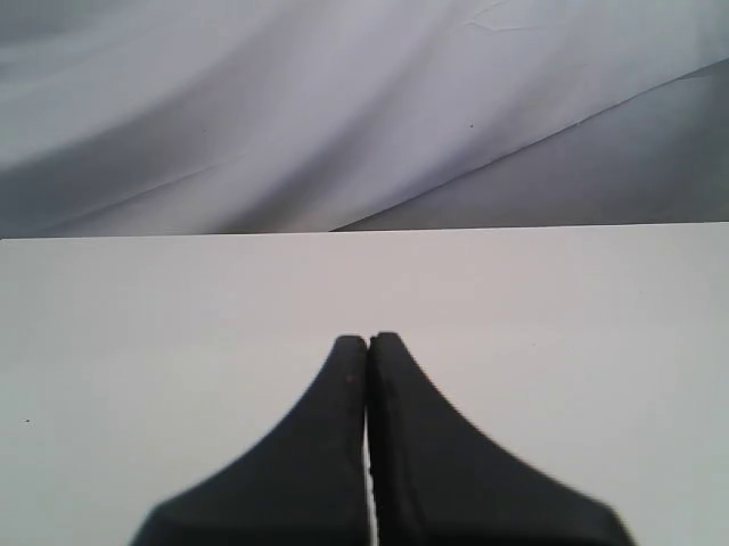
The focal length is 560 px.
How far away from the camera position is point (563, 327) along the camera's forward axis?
0.50 m

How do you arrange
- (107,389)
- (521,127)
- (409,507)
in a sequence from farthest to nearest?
(521,127) > (107,389) > (409,507)

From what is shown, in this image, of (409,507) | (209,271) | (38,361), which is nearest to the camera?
(409,507)

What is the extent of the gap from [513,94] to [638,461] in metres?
0.63

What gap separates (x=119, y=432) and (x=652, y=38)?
0.87m

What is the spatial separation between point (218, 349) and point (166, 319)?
0.08 m

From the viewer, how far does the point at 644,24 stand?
836 millimetres

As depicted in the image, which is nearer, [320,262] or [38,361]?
[38,361]

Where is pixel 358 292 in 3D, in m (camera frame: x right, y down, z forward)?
(-0.004, 0.046, 0.566)

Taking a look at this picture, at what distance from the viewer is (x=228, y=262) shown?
63.8 centimetres

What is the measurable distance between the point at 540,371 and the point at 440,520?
423 millimetres

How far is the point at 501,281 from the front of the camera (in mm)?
578

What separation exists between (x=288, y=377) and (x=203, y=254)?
26.5 cm

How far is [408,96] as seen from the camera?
0.87 m

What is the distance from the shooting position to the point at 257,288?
1.907ft

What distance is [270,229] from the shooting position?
3.120ft

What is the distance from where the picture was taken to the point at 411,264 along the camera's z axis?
2.040ft

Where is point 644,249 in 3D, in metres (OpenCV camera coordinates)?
(0.315, 0.002, 0.632)

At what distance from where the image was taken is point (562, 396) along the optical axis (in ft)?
1.38

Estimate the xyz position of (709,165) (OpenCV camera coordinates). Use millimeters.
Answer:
(562, -134, 919)

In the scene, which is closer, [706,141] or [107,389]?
[107,389]

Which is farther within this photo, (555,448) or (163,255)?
(163,255)

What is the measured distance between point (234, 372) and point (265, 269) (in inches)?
7.10
